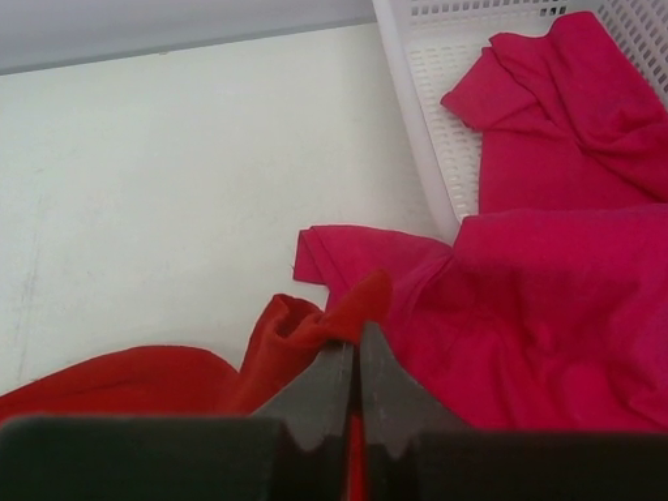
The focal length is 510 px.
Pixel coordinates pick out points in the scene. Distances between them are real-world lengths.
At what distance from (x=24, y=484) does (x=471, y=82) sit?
1.659 feet

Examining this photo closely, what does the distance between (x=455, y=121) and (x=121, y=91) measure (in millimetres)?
340

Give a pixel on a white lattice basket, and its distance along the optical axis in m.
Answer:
(390, 37), 0.388 m

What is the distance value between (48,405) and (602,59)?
0.544m

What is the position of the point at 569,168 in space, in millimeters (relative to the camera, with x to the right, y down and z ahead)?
(202, -70, 430)

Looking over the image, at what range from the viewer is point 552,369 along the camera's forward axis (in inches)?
13.30

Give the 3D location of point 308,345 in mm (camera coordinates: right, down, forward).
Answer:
(-6, 24, 128)

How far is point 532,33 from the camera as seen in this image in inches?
20.80

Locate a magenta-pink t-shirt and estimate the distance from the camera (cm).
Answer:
[592, 311], 29.7 cm

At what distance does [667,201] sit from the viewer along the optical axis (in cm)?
39.4

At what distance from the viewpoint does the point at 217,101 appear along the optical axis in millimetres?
522

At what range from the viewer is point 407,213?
433 millimetres

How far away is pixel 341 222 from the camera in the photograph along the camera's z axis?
434 millimetres

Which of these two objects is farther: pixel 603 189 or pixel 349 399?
pixel 603 189

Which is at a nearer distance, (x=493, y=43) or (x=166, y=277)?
(x=166, y=277)

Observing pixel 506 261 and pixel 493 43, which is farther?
pixel 493 43

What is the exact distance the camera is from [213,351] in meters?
0.384

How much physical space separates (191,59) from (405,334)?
389mm

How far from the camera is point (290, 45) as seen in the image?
1.831ft
